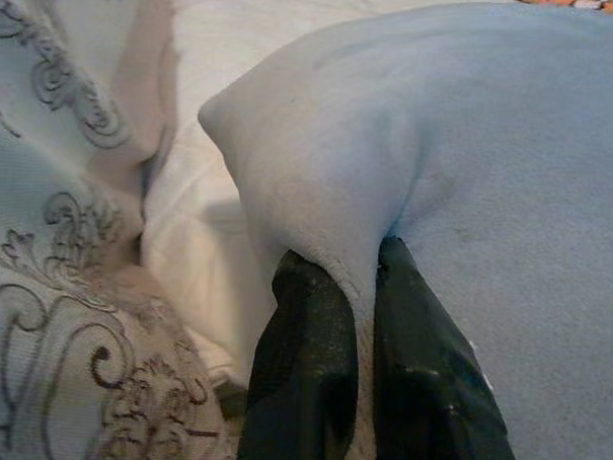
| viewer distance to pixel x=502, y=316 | 0.087 m. |
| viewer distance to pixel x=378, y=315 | 0.069 m. |
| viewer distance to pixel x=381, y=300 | 0.070 m. |
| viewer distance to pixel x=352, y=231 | 0.077 m. |
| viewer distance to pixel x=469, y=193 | 0.108 m. |
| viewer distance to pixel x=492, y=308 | 0.089 m. |
